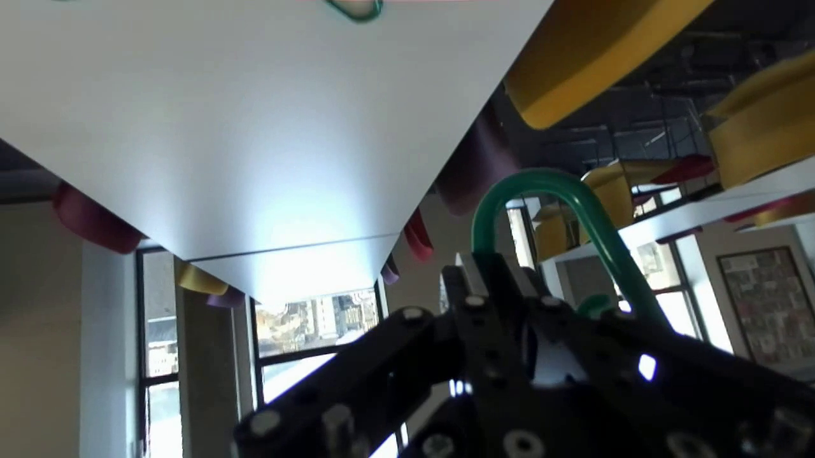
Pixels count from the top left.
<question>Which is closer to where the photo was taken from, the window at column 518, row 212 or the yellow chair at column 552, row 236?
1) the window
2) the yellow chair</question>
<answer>2</answer>
